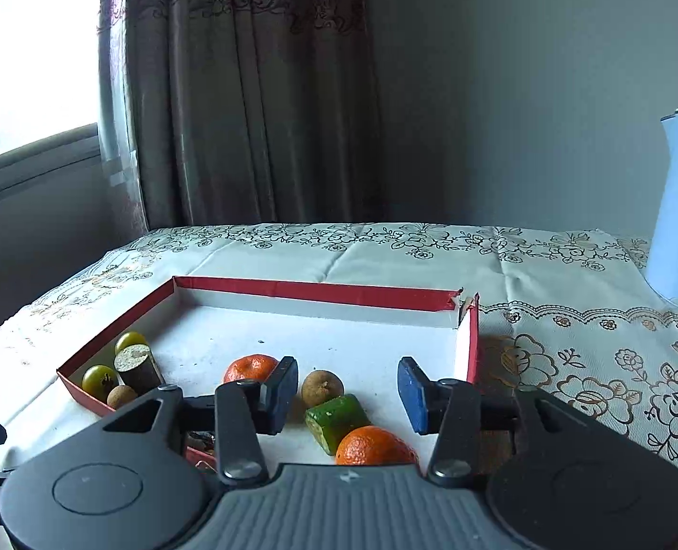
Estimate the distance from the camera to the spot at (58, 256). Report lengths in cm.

Roughly 71 centimetres.

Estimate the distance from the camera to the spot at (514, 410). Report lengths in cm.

Roughly 8 centimetres.

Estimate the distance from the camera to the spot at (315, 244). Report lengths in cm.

Roughly 52 centimetres.

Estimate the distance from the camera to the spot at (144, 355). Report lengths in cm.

Roughly 25 centimetres.

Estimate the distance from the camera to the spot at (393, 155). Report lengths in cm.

Roughly 120 centimetres.

